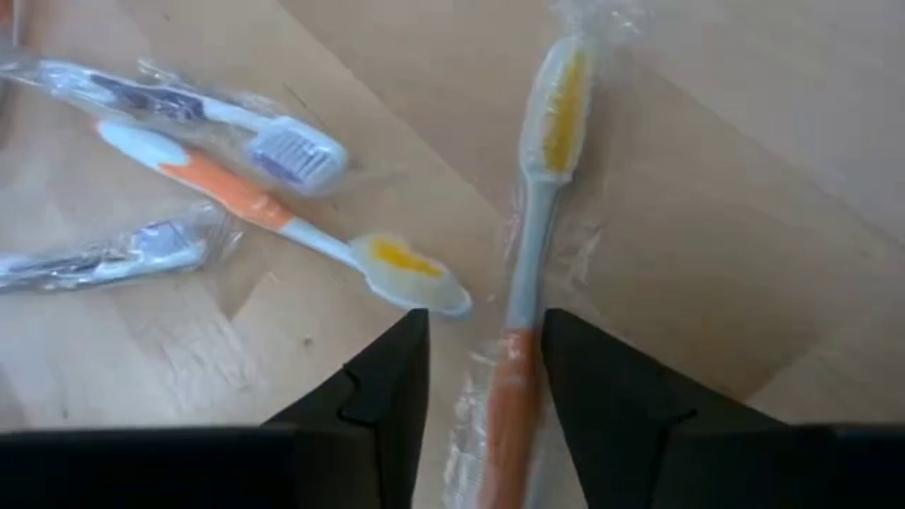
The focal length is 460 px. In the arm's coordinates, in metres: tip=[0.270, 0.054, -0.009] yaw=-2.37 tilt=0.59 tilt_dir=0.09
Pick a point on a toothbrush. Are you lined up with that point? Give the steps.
Toothbrush: at (410, 277)
Going straight down, the gripper lands at: (500, 327)
Offset right in the image ≈ -0.024 m
Offset up in the image ≈ 0.011 m
Image right, in the arm's axes = (cos(yaw), sin(yaw)) = (cos(-2.37), sin(-2.37)) = (-0.717, -0.697)
Image up, in the arm's axes = (-sin(yaw), cos(yaw)) = (0.697, -0.717)
Move = offset right * image right + offset up * image up = -0.024 * (-0.717, -0.697) + 0.011 * (0.697, -0.717) = (0.025, 0.009) m
New position = tip + move = (0.270, 0.054) + (0.025, 0.009) = (0.295, 0.063) m
Length of the move = sqrt(0.025^2 + 0.009^2) = 0.027 m
Lined up (within 0.02 m)? 0.027 >= 0.02, so no
